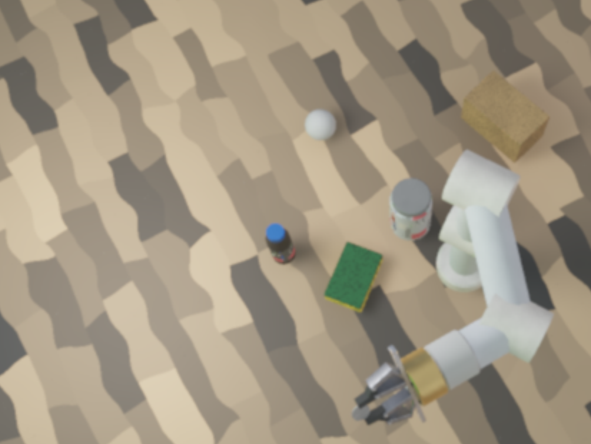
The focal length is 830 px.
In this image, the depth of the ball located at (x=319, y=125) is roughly 1.5 m.
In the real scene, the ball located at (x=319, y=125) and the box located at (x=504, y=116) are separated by 0.3 m, point to point.
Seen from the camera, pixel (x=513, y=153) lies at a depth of 1.5 m.
